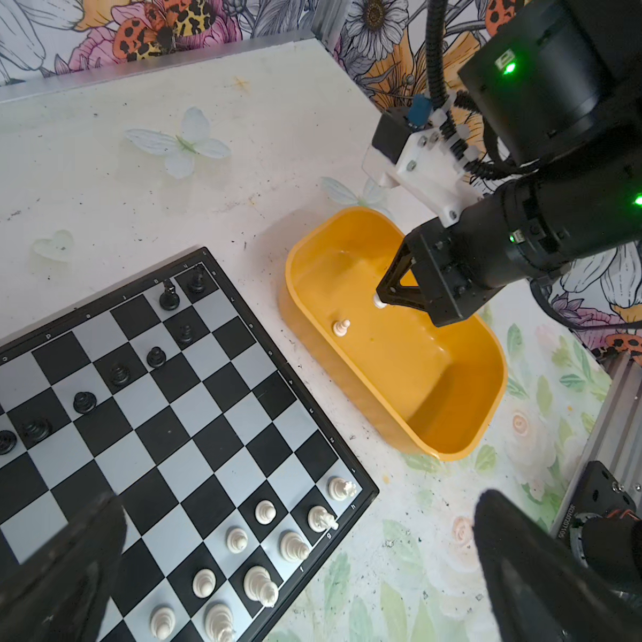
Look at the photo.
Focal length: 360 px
**which is further from the gripper's fingertips, the yellow tray at column 423, row 377 or the board at column 203, row 435? give the object's name.**
yellow tray

**Which way must the board at column 203, row 435 move to reach the square at column 60, row 357, left or right?**
left

